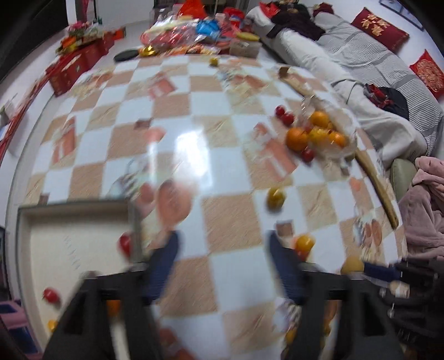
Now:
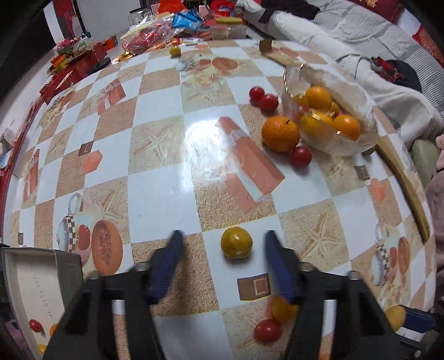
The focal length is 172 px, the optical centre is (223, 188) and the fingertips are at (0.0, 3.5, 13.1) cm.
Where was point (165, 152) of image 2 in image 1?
[223, 138]
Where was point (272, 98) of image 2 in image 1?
[290, 116]
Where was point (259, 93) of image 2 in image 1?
[282, 110]
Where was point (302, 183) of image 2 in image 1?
[308, 171]
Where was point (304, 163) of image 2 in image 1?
[309, 159]
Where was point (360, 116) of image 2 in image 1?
[347, 134]
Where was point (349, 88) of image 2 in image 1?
[342, 114]
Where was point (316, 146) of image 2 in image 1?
[317, 150]
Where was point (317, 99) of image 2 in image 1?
[319, 119]
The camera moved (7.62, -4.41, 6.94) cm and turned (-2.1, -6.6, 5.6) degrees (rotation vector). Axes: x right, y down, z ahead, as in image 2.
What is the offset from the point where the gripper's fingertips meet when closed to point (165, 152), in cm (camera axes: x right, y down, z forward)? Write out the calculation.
In image 1: (223, 138)
Lens distortion: small
With the camera's turn undone = (223, 138) rotated by (2.1, 6.6, -5.6) degrees = (238, 130)
Shift in x = 238 - 165 = 73 px
Pixels from centre = 238 - 223 = 15 px
Depth = (focal length × move right - pixels from centre × move ahead) / shift = (172 × 7.62 - 15 × 6.94) / 73 = (1310.64 - 104.1) / 73 = 1206.54 / 73 = 16.5 cm
Right of the camera ≈ -5.9 cm
Down from the camera ≈ -3.7 cm
From the fingertips = (right, down, depth) - fingertips = (-5.9, -3.7, 16.5) - (0.0, 3.5, 13.1) = (-5.9, -7.2, 3.4) cm
Between the fingers? no
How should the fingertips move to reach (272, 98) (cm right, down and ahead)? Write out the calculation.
In image 1: (290, 116)
Lens distortion: too large to triangulate
Estimated depth ≈ 16.9 cm
Right of the camera ≈ 5.5 cm
Down from the camera ≈ -10.3 cm
From the fingertips = (right, down, depth) - fingertips = (5.5, -10.3, 16.9) - (0.0, 3.5, 13.1) = (5.5, -13.8, 3.8) cm
Between the fingers? no
